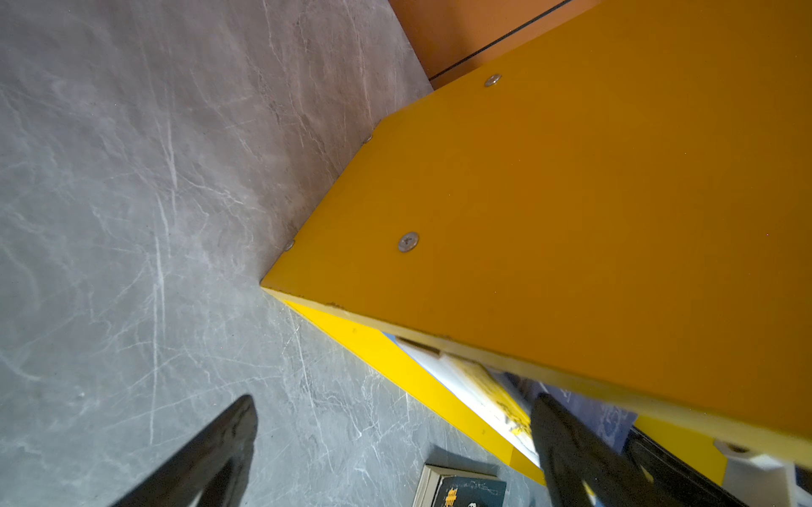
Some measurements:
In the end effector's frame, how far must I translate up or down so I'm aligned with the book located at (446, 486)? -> down: 300mm
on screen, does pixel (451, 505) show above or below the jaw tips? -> below
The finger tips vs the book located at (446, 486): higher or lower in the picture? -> higher
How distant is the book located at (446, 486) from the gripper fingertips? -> 330mm
